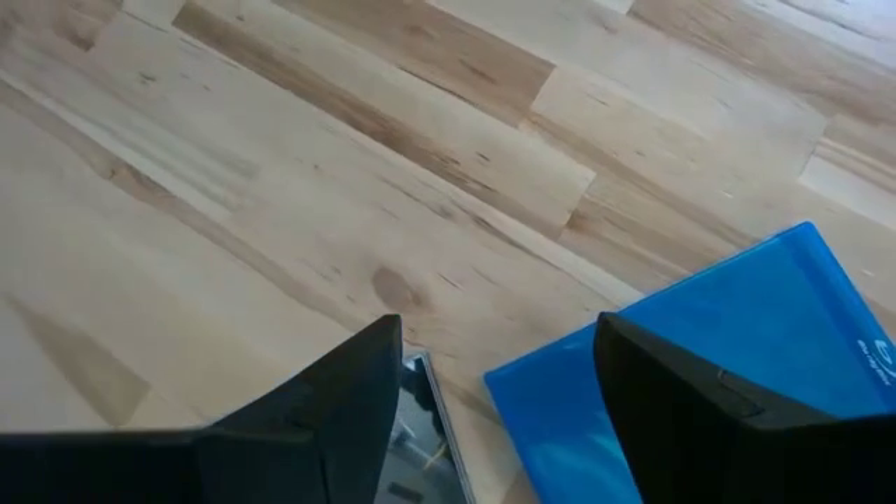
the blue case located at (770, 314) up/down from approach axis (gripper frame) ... 4.4 cm down.
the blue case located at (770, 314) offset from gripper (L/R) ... 13.6 cm right.
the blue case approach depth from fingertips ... 9.1 cm.
